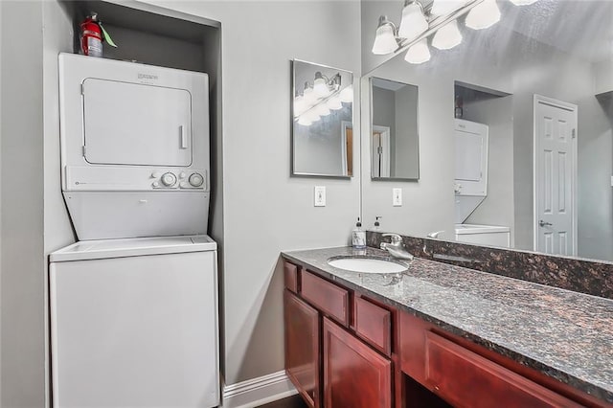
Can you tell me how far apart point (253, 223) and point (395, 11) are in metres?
1.52

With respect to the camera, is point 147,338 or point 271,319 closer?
point 147,338

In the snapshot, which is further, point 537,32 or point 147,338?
point 147,338

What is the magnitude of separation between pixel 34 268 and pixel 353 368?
1391 millimetres

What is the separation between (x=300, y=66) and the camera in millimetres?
1835

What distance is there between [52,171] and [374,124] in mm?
1811

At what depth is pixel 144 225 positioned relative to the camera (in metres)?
1.78

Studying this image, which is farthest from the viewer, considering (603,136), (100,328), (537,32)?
(100,328)

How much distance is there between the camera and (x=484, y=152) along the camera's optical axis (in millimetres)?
1380

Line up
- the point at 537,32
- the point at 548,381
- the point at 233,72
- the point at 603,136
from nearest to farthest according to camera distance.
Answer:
the point at 548,381
the point at 603,136
the point at 537,32
the point at 233,72

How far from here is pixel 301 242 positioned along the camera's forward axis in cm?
185

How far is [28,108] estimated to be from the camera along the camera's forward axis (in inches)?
49.6

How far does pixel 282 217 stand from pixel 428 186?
34.4 inches

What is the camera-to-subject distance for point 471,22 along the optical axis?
1.40m

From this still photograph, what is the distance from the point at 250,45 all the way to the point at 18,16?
1010 mm

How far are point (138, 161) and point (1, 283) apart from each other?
2.49 ft

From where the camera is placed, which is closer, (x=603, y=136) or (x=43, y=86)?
(x=603, y=136)

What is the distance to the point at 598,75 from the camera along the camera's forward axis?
0.97 metres

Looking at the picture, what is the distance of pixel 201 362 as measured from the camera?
61.2 inches

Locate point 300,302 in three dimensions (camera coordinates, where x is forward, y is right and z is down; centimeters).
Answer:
(158, -3, 52)

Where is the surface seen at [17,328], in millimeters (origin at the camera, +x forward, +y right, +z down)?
(1245, -1213, 525)

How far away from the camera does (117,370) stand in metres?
1.39

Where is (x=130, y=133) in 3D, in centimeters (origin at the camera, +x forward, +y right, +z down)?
(159, -94, -38)
